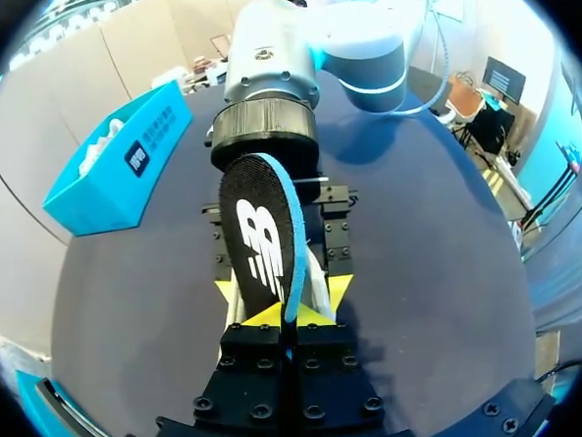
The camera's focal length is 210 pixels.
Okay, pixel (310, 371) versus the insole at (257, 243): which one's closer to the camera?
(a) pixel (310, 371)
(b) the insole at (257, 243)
a
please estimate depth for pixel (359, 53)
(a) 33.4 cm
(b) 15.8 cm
b
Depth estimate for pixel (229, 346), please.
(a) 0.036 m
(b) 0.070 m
b
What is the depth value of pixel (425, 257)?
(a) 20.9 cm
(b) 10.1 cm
a
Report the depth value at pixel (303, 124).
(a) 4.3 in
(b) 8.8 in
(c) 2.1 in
a
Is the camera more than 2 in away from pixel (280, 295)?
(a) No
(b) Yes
b
